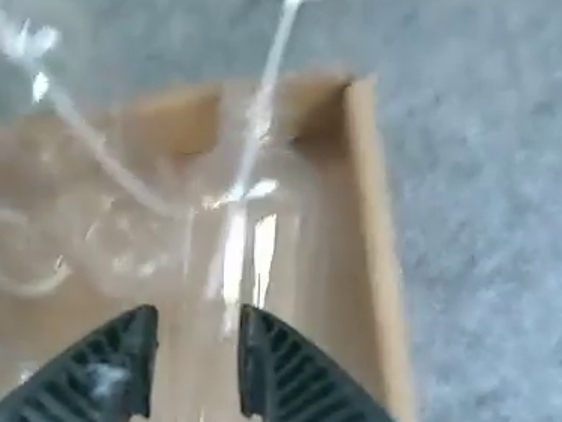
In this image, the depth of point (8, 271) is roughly 0.223 metres.
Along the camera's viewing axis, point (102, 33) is 0.235 metres out.
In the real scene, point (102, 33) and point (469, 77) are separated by 0.125 metres, point to point.
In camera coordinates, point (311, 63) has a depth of 0.223 metres.
